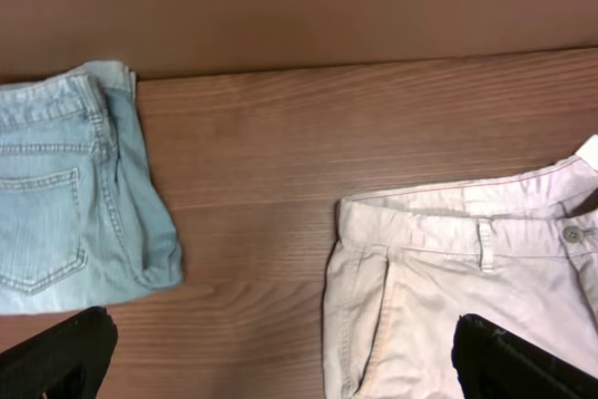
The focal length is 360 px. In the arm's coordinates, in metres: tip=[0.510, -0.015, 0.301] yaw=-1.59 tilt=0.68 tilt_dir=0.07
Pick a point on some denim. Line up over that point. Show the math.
Denim: pixel (61, 243)
Spot straight below the gripper: (300, 291)
Error right in the picture ≈ -0.260 m
Error up in the picture ≈ 0.046 m
Picture right, in the arm's axes = (cos(yaw), sin(yaw)) = (cos(-1.59), sin(-1.59)) = (-0.019, -1.000)
Picture up, in the arm's axes = (-sin(yaw), cos(yaw)) = (1.000, -0.019)
Move = error right × picture right + error up × picture up = -0.260 × (-0.019, -1.000) + 0.046 × (1.000, -0.019) = (0.051, 0.259) m
New position = tip + move = (0.510, -0.015) + (0.051, 0.259) = (0.561, 0.244) m
Distance to move = √(0.051² + 0.259²) = 0.264 m
Lined up before moving (within 0.02 m)? 0.264 ≥ 0.02, so no
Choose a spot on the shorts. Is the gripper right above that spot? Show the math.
Shorts: pixel (509, 249)
Spot straight below the gripper: (300, 291)
Error right in the picture ≈ 0.223 m
Error up in the picture ≈ 0.046 m
Picture right, in the arm's axes = (cos(yaw), sin(yaw)) = (cos(-1.59), sin(-1.59)) = (-0.019, -1.000)
Picture up, in the arm's axes = (-sin(yaw), cos(yaw)) = (1.000, -0.019)
Move = error right × picture right + error up × picture up = 0.223 × (-0.019, -1.000) + 0.046 × (1.000, -0.019) = (0.042, -0.224) m
New position = tip + move = (0.510, -0.015) + (0.042, -0.224) = (0.552, -0.239) m
Distance to move = √(0.042² + (-0.224)²) = 0.228 m
Lined up (within 0.02 m)? 0.228 ≥ 0.02, so no
